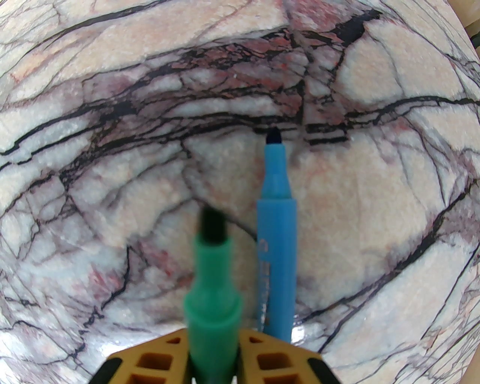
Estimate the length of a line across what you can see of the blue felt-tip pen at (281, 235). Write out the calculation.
True size ≈ 1.5 cm
Opposite edges: (256, 235), (297, 235)
Size in pixels = 297 - 256 = 41 px
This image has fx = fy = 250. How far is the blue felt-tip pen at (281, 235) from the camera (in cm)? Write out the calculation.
Depth = focal length * true size / size in pixels = 250 * 1.5 / 41 = 9.1 cm
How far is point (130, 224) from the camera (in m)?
0.10
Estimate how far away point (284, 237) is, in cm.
8.5
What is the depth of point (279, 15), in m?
0.09
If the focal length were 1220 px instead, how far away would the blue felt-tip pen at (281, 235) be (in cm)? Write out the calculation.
Depth = focal length * true size / size in pixels = 1220 * 1.5 / 41 = 44.6 cm
